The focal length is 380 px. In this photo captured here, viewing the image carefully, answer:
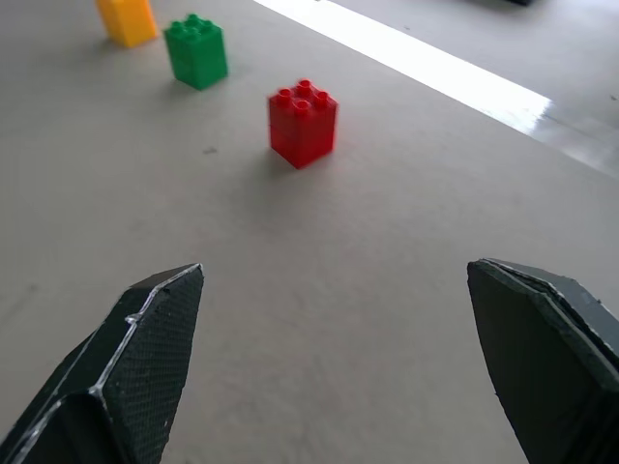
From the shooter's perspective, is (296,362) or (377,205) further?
(377,205)

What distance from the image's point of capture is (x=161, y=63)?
0.972ft

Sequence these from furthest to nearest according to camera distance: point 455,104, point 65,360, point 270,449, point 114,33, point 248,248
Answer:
point 114,33 → point 455,104 → point 248,248 → point 270,449 → point 65,360

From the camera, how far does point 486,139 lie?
9.55 inches

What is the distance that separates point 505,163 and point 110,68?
0.969ft

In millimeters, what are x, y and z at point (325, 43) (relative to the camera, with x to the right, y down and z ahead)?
(16, -159, 314)

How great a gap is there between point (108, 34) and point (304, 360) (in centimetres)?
31.4

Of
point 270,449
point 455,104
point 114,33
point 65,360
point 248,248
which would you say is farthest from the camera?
point 114,33

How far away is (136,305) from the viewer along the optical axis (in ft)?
0.234

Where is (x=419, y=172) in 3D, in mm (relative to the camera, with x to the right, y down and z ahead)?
(67, -37, 226)

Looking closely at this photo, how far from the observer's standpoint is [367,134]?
245 mm

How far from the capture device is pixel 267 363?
0.520 feet

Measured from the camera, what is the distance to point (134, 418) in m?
0.063

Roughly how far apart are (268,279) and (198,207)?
0.061 metres

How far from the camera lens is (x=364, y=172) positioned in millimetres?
225

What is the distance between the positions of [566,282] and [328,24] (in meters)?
0.327

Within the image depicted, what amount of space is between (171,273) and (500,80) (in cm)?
29.0

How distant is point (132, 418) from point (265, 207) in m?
0.154

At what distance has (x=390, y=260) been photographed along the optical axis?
0.622ft

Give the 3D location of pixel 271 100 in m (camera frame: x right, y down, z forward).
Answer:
(-0.020, -0.076, 0.213)

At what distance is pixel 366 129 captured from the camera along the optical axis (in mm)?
249

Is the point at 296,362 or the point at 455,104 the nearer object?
the point at 296,362
